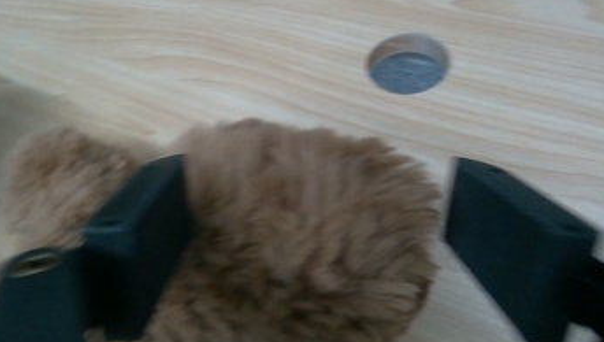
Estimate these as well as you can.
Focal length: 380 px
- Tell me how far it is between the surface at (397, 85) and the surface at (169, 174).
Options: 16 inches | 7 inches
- 7 inches
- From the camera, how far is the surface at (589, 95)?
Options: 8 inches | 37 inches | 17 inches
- 8 inches
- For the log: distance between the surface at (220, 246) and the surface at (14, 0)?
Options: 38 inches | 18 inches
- 18 inches
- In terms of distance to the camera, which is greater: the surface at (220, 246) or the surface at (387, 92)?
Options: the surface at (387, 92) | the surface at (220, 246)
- the surface at (387, 92)
